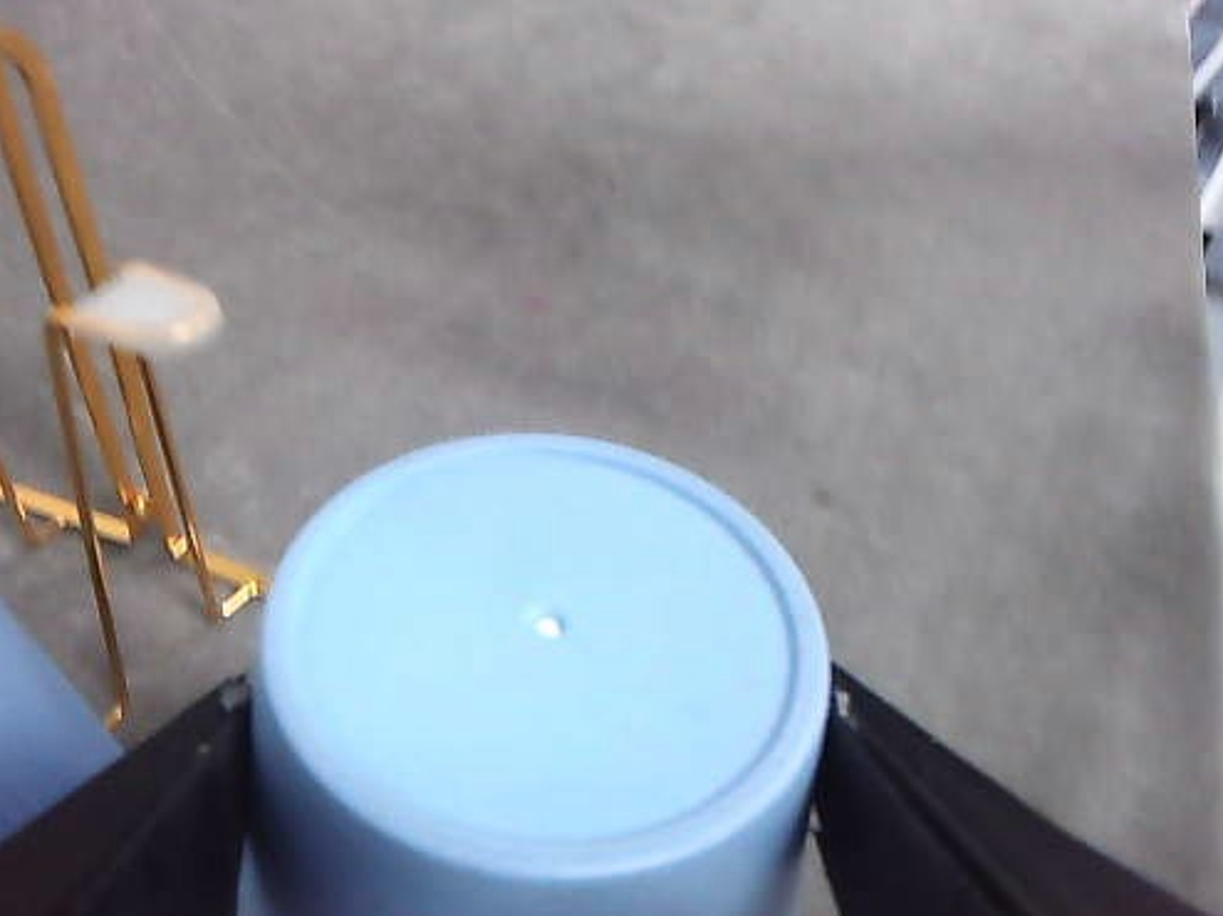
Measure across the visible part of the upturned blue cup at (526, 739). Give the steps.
True span ≈ 5.2 cm
Opposite edges: (253, 723), (817, 758)
Span in pixels = √((817 - 253)² + (758 - 723)²) = 565 px
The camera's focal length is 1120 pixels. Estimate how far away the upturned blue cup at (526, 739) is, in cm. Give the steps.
Depth = focal length × true span / span in pixels = 1120 × 5.2 / 565 = 10.3 cm
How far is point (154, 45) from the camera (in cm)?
53.7
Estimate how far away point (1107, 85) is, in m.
0.581
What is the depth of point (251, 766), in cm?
11.7
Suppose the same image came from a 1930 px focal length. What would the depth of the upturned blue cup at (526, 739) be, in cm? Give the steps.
Depth = focal length × true span / span in pixels = 1930 × 5.2 / 565 = 17.8 cm
